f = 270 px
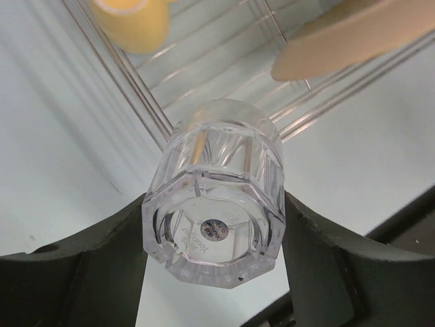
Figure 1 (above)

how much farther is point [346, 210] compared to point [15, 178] approx. 84 millimetres
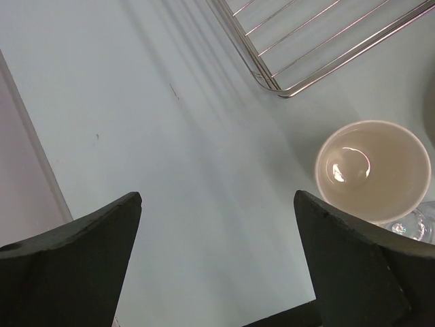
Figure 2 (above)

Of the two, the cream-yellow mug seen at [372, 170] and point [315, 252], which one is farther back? the cream-yellow mug seen at [372, 170]
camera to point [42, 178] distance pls approx. 469 millimetres
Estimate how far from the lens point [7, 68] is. approx. 474 millimetres
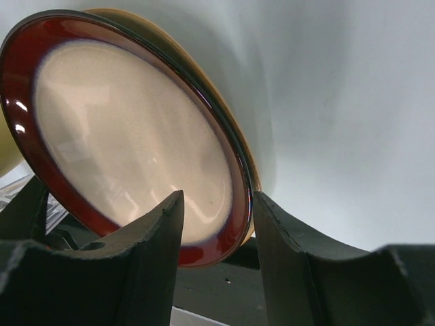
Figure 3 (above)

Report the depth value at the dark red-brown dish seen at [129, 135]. approx. 191 millimetres
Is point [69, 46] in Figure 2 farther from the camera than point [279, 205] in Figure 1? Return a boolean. true
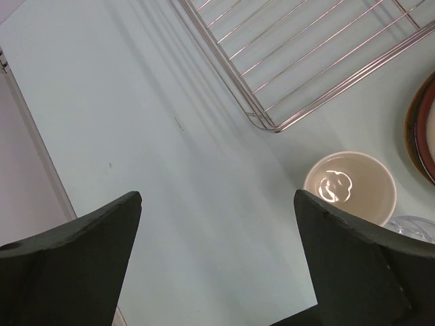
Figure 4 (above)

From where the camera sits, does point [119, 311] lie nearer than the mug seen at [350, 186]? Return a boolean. false
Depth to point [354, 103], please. approx. 329 millimetres
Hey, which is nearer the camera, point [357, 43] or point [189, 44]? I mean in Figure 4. point [357, 43]
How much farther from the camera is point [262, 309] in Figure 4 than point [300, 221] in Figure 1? 260 millimetres
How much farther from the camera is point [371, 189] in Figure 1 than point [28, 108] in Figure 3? 234 millimetres
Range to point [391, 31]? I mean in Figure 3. approx. 114 millimetres
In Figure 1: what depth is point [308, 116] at approx. 405 millimetres
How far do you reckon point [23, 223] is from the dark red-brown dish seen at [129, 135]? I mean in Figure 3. approx. 135 millimetres
